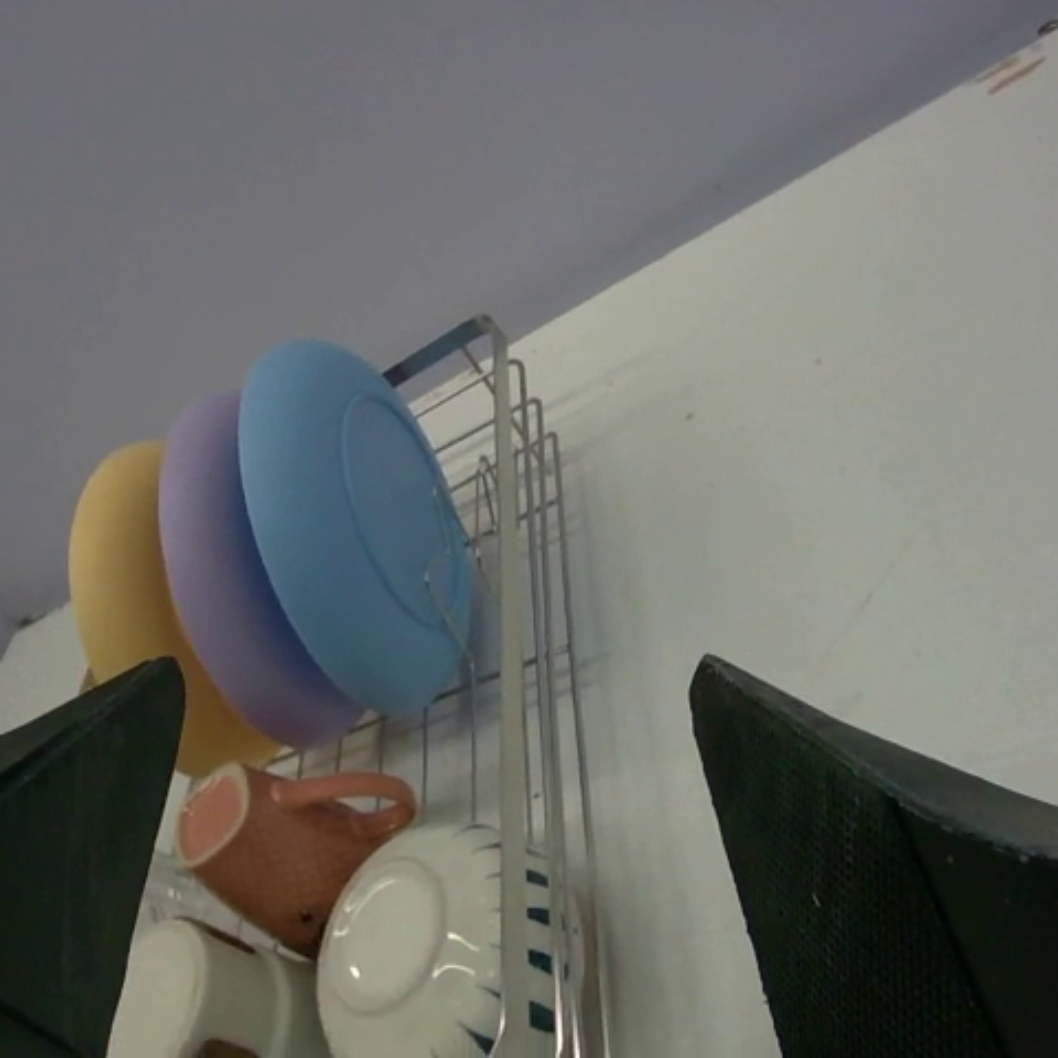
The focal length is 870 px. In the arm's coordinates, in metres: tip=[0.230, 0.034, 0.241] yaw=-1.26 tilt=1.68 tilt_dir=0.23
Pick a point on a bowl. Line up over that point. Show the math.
Bowl: at (422, 959)
Spot straight below the gripper: (874, 1030)
Gap right in the image ≈ -0.123 m
Gap up in the image ≈ 0.026 m
Image right, in the arm's axes = (cos(yaw), sin(yaw)) = (cos(-1.26), sin(-1.26)) = (0.306, -0.952)
Image up, in the arm's axes = (-sin(yaw), cos(yaw)) = (0.952, 0.306)
Move = gap right × image right + gap up × image up = -0.123 × (0.306, -0.952) + 0.026 × (0.952, 0.306) = (-0.013, 0.125) m
Target = tip + move = (0.230, 0.034) + (-0.013, 0.125) = (0.217, 0.159) m
Length of the move = √((-0.013)² + 0.125²) = 0.126 m
Lined up before the move (within 0.02 m)? 0.126 ≥ 0.02, so no
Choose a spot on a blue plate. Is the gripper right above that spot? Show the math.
Blue plate: at (355, 552)
Spot straight below the gripper: (874, 1030)
Gap right in the image ≈ -0.111 m
Gap up in the image ≈ 0.173 m
Image right, in the arm's axes = (cos(yaw), sin(yaw)) = (cos(-1.26), sin(-1.26)) = (0.306, -0.952)
Image up, in the arm's axes = (-sin(yaw), cos(yaw)) = (0.952, 0.306)
Move = gap right × image right + gap up × image up = -0.111 × (0.306, -0.952) + 0.173 × (0.952, 0.306) = (0.131, 0.159) m
Target = tip + move = (0.230, 0.034) + (0.131, 0.159) = (0.361, 0.193) m
Length of the move = √(0.131² + 0.159²) = 0.206 m
Lined up (within 0.02 m)? 0.206 ≥ 0.02, so no
